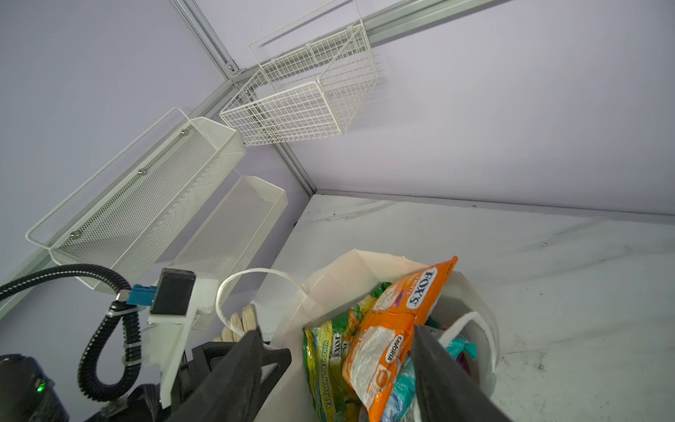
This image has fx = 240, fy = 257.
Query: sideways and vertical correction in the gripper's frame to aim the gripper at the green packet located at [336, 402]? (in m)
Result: 0.002 m right, 0.225 m down
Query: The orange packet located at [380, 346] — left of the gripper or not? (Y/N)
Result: N
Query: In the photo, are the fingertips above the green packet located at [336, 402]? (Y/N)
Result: Y
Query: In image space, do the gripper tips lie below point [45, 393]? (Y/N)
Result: N
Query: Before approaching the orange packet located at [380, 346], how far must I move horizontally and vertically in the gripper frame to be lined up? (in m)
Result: 0.045 m right, 0.128 m down
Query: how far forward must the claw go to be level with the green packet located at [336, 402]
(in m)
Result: 0.088 m
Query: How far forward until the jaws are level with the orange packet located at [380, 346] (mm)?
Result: 86 mm
